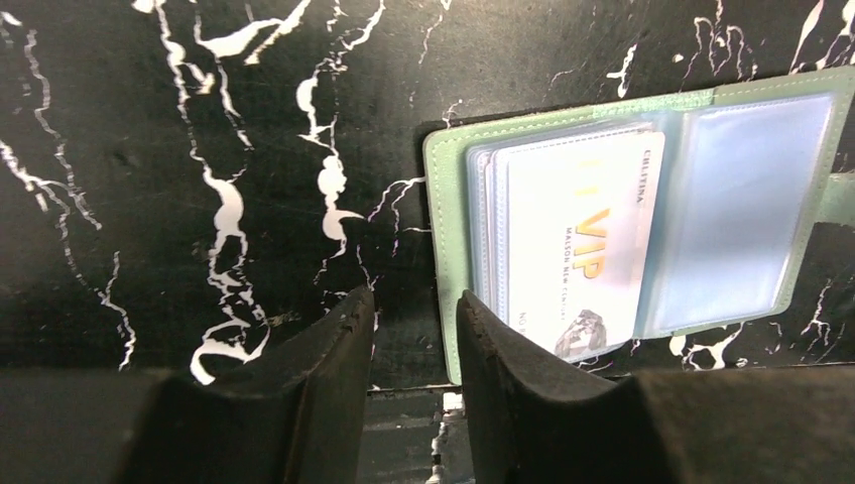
Between the VIP credit card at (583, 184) and the wallet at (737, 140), which object is the closer one to the gripper's fingertips?
=> The VIP credit card
Please state how far the wallet at (737, 140) has to travel left/right, up/down and forward/back, in directions relative to the camera, to get to the sage-green card holder at (749, 189). [cm]
=> Right by 1.4 centimeters, down by 1.6 centimeters, forward by 1.2 centimeters
